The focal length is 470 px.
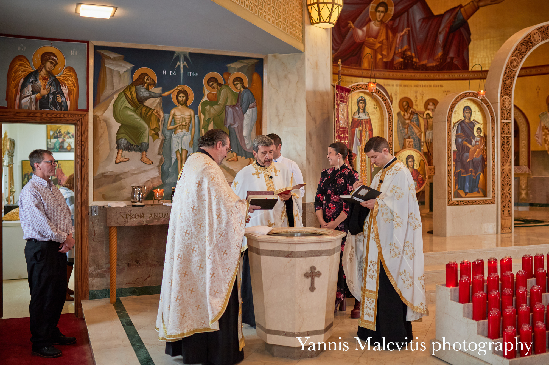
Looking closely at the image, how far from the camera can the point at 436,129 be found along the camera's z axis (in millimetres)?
8164

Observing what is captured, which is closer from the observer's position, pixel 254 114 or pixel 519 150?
pixel 254 114

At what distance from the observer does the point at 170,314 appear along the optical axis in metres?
3.40

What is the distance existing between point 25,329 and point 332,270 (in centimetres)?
343

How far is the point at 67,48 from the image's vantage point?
5723mm

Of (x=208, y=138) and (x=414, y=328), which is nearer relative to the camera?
(x=208, y=138)

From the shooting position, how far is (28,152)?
885 centimetres

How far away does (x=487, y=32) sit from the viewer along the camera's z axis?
1359 cm

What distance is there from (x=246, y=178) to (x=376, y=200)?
4.57 ft

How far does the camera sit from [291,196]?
15.1ft

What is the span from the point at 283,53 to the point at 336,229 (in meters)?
2.89

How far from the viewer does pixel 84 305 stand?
5.48 metres

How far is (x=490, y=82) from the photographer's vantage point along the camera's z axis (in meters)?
8.48

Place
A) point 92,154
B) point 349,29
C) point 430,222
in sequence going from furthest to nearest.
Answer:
point 349,29, point 430,222, point 92,154

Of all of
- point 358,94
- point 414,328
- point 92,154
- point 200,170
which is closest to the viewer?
point 200,170

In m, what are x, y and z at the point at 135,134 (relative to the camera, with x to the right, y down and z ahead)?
(-1.82, -0.64, 6.11)

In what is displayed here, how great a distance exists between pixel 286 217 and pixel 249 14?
2275mm

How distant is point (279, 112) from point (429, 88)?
28.7 feet

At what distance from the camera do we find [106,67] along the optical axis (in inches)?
234

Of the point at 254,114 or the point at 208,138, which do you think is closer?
the point at 208,138

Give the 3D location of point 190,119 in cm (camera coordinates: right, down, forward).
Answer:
(-115, -86, 634)

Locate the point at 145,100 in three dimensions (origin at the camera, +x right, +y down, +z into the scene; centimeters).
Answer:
(-171, -109, 615)

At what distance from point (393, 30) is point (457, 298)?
11261 millimetres
